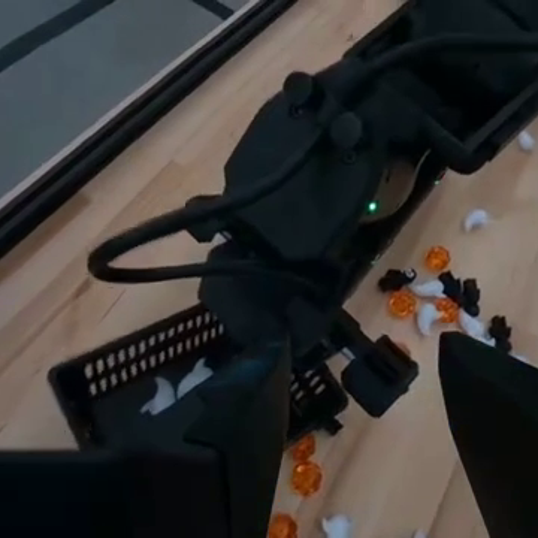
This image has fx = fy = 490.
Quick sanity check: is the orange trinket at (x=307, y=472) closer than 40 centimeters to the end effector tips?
yes
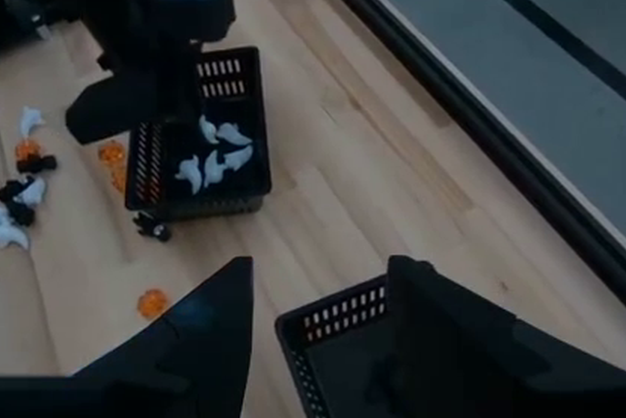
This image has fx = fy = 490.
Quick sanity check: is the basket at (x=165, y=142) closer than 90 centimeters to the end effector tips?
yes
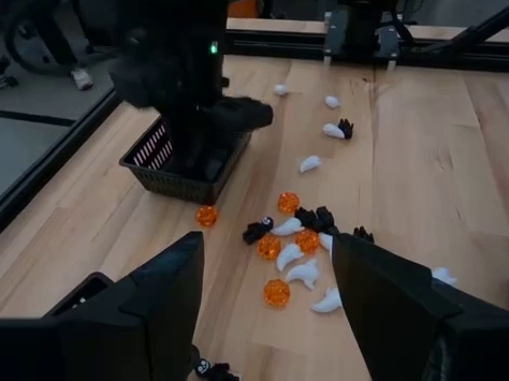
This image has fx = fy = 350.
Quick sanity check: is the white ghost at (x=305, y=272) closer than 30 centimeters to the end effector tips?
yes
